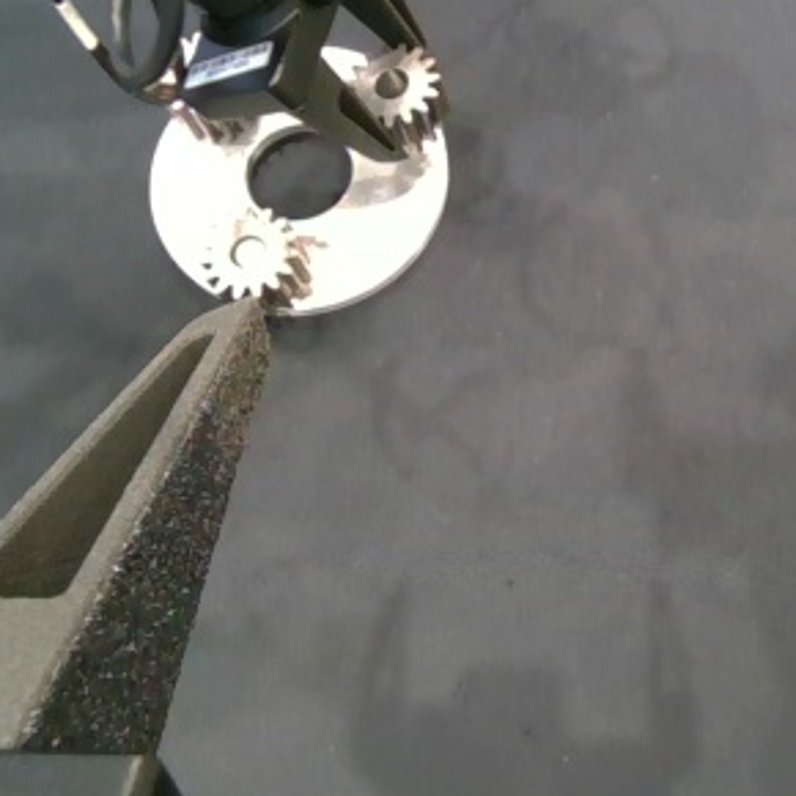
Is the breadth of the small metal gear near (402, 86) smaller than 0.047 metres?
yes

